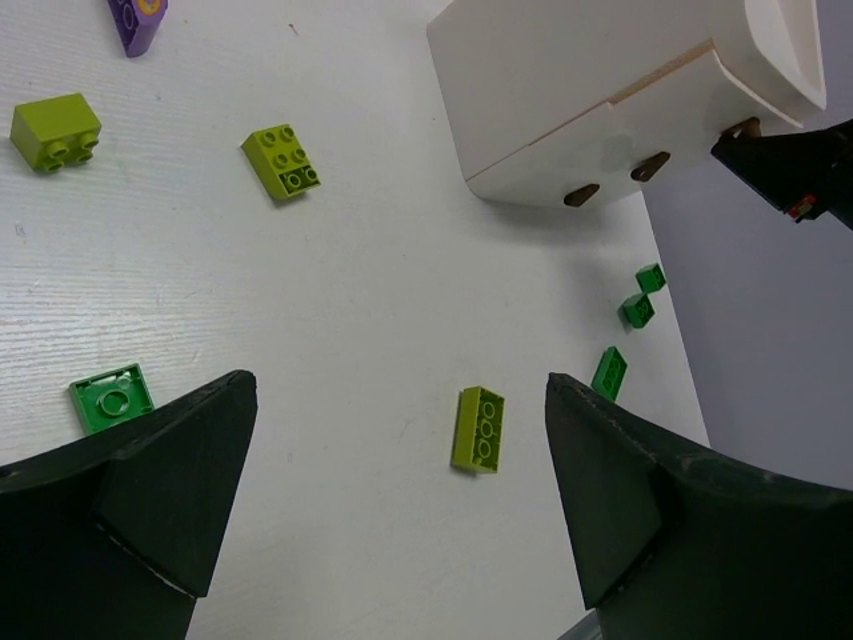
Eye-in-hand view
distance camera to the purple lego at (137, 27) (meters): 0.299
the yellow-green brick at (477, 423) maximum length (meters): 0.067
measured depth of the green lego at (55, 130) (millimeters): 255
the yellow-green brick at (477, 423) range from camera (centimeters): 42.0
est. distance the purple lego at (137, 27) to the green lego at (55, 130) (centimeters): 8.9
